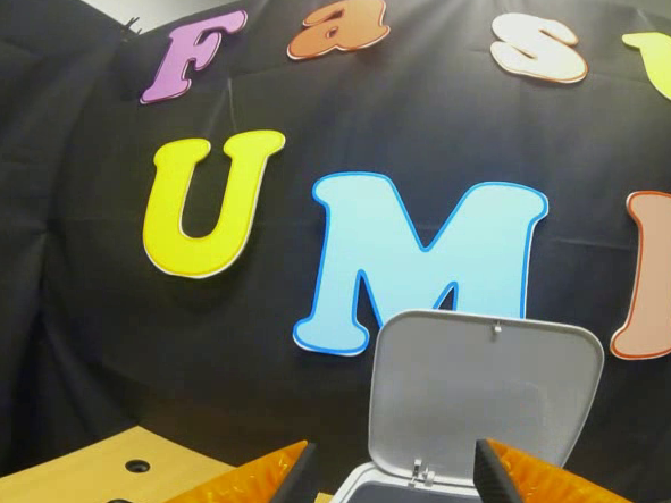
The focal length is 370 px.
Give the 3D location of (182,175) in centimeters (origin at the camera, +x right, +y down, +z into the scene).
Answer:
(-29.5, -16.8, 63.1)

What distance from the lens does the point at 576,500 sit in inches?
2.56

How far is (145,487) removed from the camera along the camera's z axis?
0.441m

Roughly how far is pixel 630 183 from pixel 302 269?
526 mm

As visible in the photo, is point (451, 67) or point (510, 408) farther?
point (451, 67)

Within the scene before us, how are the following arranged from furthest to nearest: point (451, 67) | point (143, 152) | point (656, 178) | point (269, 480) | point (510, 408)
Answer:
1. point (143, 152)
2. point (451, 67)
3. point (656, 178)
4. point (510, 408)
5. point (269, 480)

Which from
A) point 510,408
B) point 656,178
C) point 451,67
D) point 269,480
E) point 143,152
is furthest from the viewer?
point 143,152

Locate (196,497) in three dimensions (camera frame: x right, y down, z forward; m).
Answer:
(-0.050, 0.086, 0.084)

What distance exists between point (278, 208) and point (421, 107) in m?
0.288

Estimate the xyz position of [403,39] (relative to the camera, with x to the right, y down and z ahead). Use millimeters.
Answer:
(103, -457, 558)

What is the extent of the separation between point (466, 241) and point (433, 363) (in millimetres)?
243

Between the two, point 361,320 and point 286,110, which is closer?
point 361,320

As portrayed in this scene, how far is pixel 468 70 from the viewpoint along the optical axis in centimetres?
50.7

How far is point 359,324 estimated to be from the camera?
48.0 cm

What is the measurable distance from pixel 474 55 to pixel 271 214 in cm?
46.4

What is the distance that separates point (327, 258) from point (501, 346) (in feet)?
1.015

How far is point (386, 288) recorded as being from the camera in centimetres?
47.4

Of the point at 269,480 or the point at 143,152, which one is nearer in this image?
the point at 269,480

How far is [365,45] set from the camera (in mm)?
580

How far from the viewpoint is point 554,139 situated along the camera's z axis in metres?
0.445

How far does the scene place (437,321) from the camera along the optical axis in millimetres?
258

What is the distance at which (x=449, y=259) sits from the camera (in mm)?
455

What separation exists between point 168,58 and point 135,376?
33.67 inches
